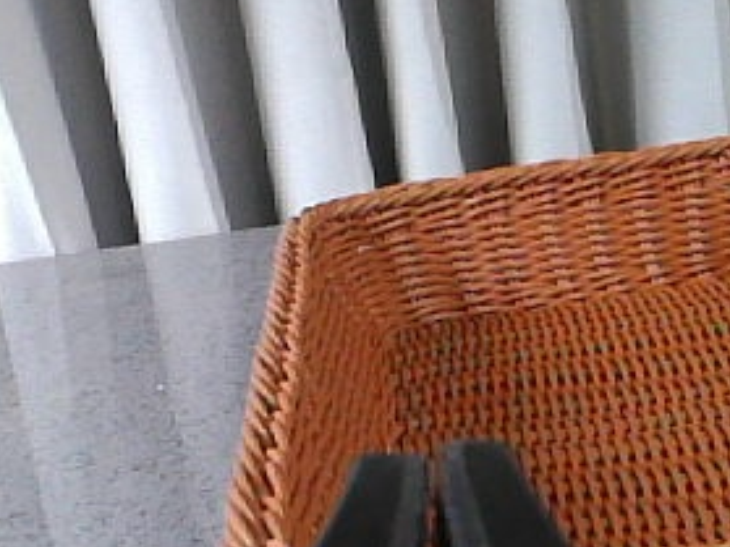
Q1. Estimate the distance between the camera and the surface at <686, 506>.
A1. 373 millimetres

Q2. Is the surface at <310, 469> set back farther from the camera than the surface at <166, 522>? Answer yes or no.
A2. no

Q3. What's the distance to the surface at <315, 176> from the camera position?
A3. 777 millimetres

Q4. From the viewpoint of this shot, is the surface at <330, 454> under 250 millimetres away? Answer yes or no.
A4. no

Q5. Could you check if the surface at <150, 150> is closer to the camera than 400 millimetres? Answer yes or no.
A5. no

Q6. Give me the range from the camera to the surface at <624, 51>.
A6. 761 millimetres

